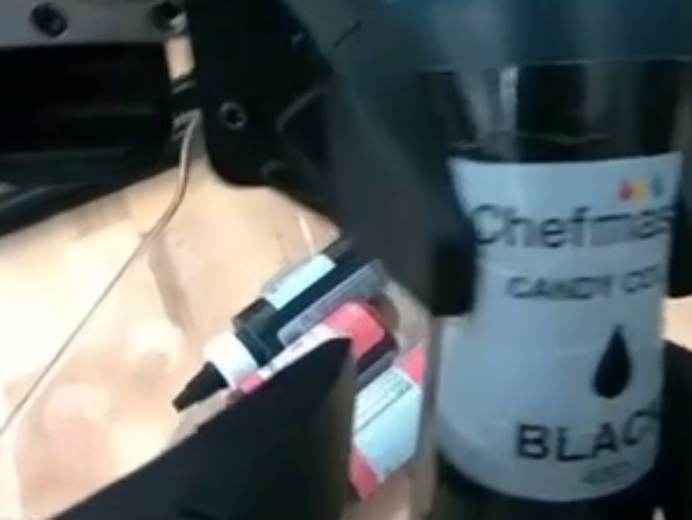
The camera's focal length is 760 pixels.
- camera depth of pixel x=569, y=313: 0.07 metres
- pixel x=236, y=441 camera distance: 0.07 metres
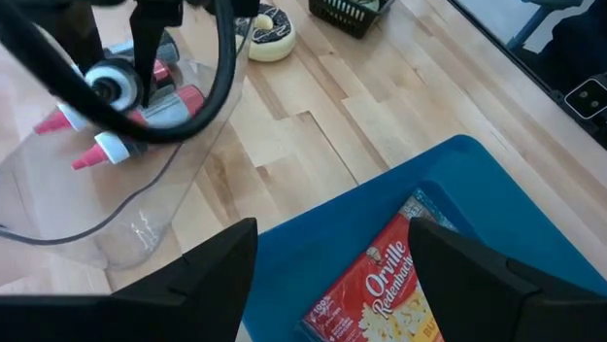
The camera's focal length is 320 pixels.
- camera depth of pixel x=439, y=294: 0.09 metres
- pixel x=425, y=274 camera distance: 0.09 metres
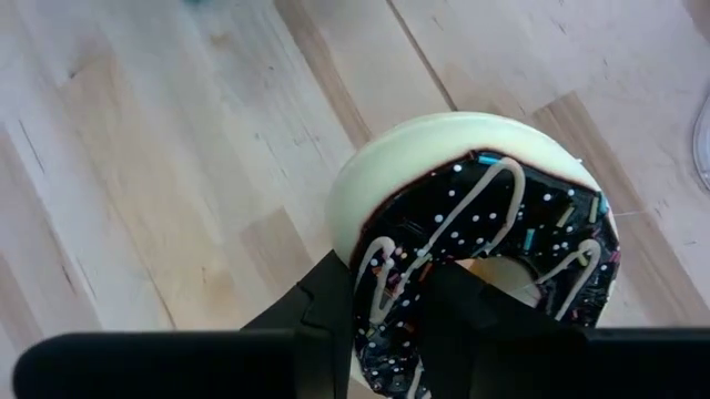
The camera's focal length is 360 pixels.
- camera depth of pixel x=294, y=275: 0.17 metres
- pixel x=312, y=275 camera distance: 0.08 metres
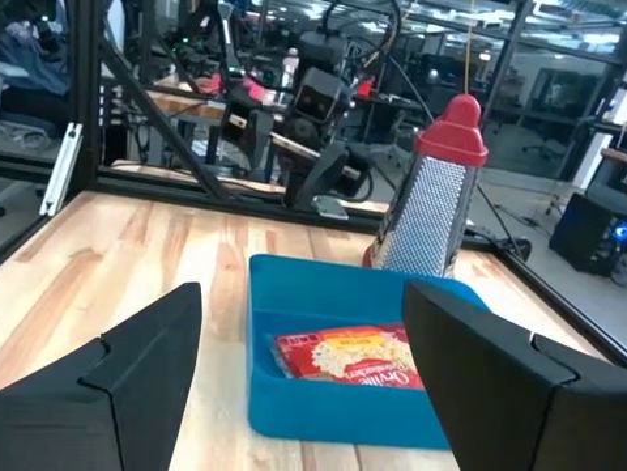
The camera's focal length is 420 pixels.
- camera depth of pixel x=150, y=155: 1.65 metres
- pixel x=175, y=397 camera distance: 0.08 metres
